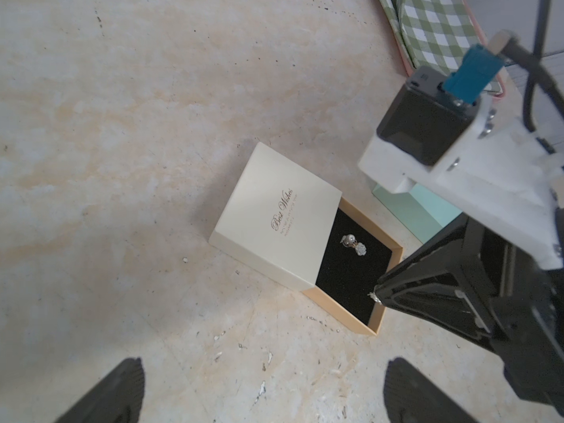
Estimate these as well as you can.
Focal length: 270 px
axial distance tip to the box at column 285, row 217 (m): 0.134
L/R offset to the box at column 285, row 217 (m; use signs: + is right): +0.024
